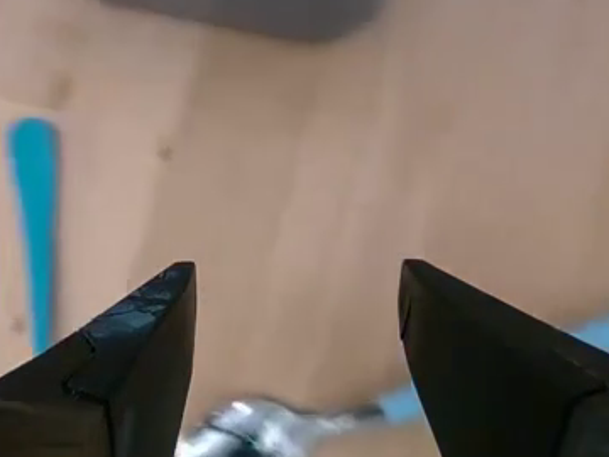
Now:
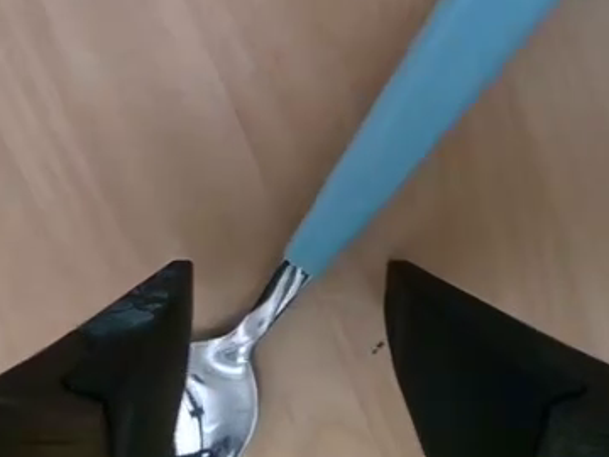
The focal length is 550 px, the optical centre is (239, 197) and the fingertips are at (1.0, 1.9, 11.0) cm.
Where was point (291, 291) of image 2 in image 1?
[366, 423]
